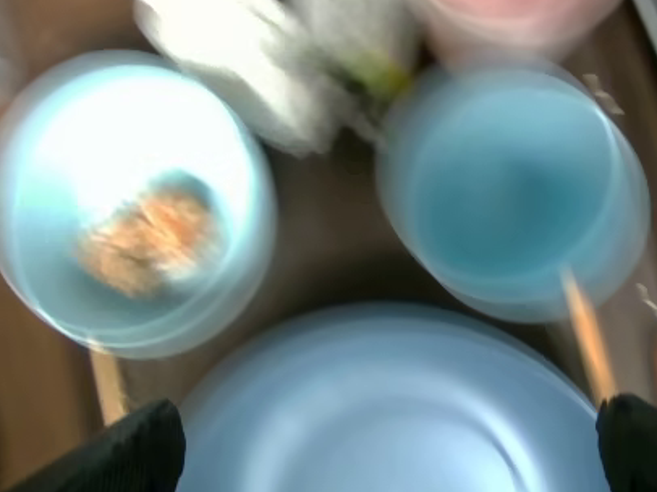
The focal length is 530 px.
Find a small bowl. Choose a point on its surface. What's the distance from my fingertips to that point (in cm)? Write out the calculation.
Where the fingertips would meet: at (387, 425), depth: about 9.5 cm
Small bowl: at (117, 127), depth: about 23.4 cm
Ahead = object depth - fingertip depth = 23.4 - 9.5 = 13.9 cm
Right of the fingertips: about -12.2 cm
Down from the fingertips: about -8.4 cm
Straight-line distance = sqrt(ahead^2 + right^2 + down^2) = sqrt(13.9^2 + (-12.2)^2 + (-8.4)^2) = 20.3 cm
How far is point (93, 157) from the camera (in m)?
0.235
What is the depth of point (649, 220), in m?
0.244
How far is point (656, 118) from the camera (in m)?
0.241
